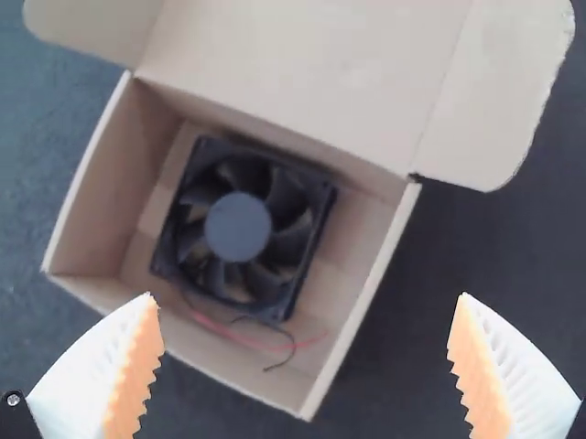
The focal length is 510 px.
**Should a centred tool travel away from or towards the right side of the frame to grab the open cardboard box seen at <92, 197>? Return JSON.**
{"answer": "away from"}

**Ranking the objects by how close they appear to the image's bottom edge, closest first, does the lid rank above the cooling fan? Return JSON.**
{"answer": "no"}

